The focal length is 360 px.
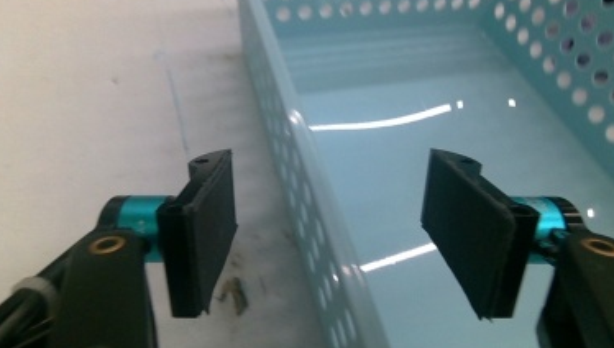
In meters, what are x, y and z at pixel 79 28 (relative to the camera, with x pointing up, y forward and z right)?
(0.103, 0.246, -0.161)

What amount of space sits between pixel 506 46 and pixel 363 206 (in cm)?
18.9

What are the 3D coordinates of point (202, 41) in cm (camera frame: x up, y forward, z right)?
(9.5, 25.3, -7.5)

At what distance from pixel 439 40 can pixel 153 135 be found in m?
0.228

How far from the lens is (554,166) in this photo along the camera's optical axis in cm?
22.6

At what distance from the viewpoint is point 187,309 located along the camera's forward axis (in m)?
0.076

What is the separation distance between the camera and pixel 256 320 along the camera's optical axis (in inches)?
6.21

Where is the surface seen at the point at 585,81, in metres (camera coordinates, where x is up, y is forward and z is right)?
(0.060, 0.231, 0.179)

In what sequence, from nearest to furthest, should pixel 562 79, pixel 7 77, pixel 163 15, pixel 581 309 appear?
pixel 581 309 < pixel 7 77 < pixel 562 79 < pixel 163 15

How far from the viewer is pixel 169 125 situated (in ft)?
0.688

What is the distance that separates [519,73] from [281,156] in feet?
0.694

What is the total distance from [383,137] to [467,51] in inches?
4.88

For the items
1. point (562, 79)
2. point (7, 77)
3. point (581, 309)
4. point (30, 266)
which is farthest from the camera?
point (562, 79)

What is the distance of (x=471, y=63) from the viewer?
275mm

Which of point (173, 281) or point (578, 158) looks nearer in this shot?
point (173, 281)

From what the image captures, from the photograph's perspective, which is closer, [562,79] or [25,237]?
[25,237]

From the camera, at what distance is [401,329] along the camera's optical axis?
16.1 centimetres

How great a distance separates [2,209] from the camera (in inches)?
6.74

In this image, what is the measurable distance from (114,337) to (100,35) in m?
0.260

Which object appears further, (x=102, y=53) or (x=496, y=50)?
(x=496, y=50)

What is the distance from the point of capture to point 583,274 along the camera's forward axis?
0.063m

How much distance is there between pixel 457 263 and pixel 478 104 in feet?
0.626

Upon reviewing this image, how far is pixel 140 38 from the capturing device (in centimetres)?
24.8
